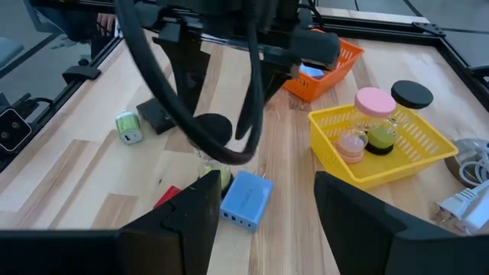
Rotate the picture 90 degrees clockwise. Does the pink lid at column 374, row 101 end up above or below the adapter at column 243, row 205? Below
Suppose an object were set at the exact midpoint of the adapter and the pink lid at column 374, row 101. Would it show up left of the adapter in the image? No
